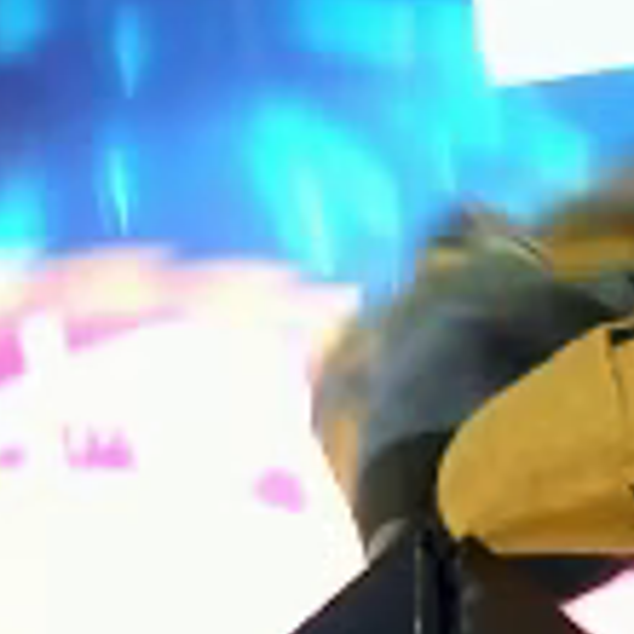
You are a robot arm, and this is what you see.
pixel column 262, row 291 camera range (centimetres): 72.0
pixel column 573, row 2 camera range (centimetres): 81.4
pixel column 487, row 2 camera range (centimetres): 81.7
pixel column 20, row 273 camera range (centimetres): 73.6
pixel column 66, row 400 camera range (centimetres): 69.8
